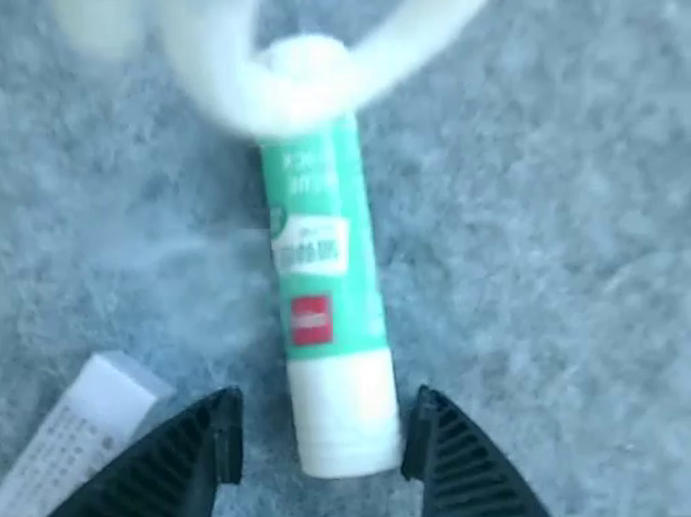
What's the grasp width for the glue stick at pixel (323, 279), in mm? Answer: roughly 21 mm
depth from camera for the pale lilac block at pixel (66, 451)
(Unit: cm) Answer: roughly 12.6 cm
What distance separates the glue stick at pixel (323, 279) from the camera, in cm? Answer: roughly 12.6 cm
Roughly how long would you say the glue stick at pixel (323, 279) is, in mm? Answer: roughly 73 mm
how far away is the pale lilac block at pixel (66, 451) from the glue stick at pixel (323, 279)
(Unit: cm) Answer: roughly 6.5 cm
